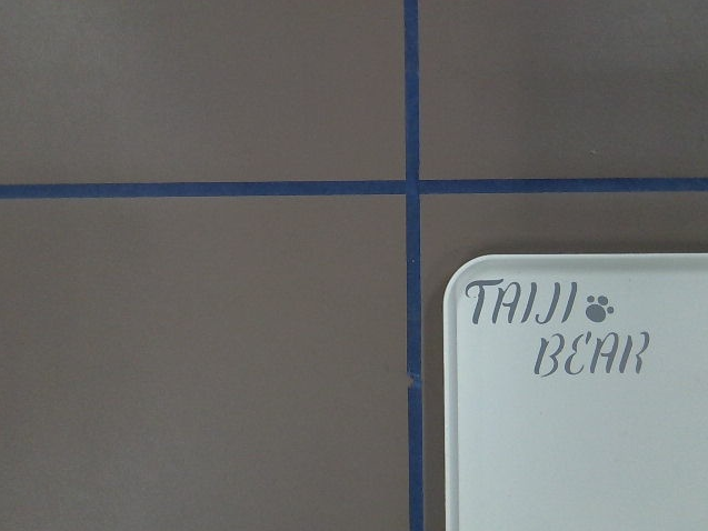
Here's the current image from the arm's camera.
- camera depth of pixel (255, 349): 14.4 in.
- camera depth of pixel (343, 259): 14.4 in.
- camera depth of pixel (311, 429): 14.4 in.
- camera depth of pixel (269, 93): 14.4 in.
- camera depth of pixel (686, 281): 14.2 in.
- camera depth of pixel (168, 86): 14.4 in.
